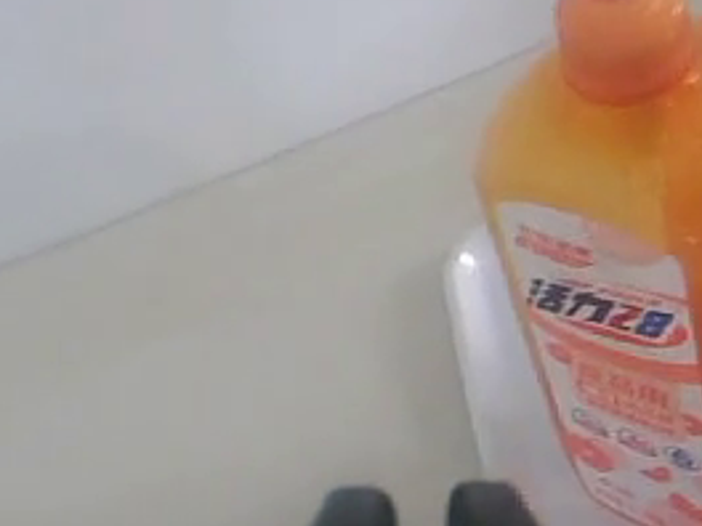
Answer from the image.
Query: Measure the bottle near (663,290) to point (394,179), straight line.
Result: 33.1 cm
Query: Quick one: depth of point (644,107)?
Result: 35.4 cm
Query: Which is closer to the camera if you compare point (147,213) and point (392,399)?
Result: point (392,399)
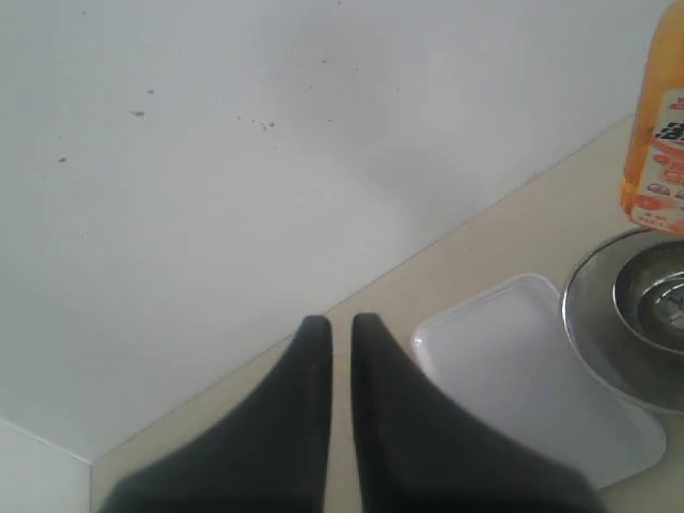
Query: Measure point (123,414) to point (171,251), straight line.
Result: 28.9 cm
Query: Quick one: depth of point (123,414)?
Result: 75.8 cm
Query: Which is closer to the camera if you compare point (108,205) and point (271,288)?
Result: point (108,205)
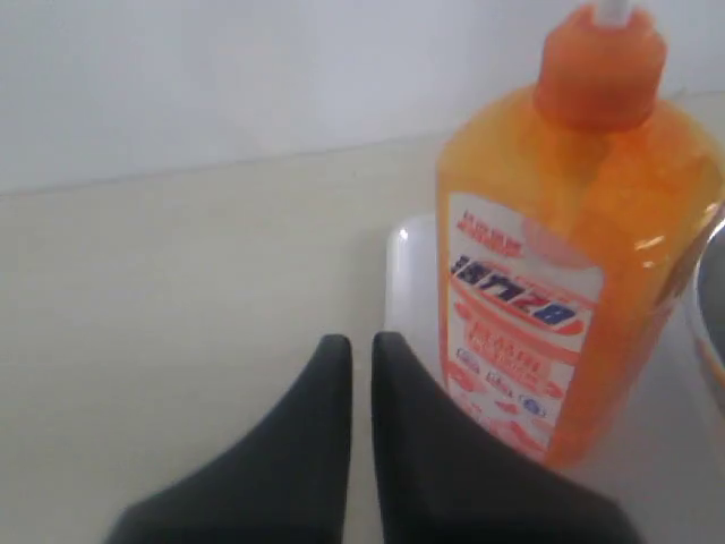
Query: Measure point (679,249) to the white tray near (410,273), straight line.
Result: 25.3 cm
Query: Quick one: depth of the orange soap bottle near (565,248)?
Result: 17.8 cm
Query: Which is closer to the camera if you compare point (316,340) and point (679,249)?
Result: point (679,249)
